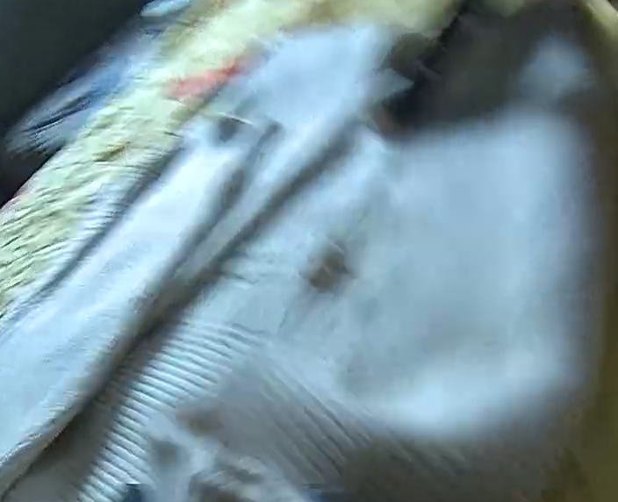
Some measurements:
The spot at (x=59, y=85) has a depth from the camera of 163.5 centimeters.
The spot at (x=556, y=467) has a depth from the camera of 18.6 centimeters.
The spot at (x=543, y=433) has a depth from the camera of 18.3 centimeters.
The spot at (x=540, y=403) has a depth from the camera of 18.9 centimeters.
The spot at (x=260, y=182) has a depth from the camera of 43.5 centimeters.
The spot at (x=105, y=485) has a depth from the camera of 28.6 centimeters.
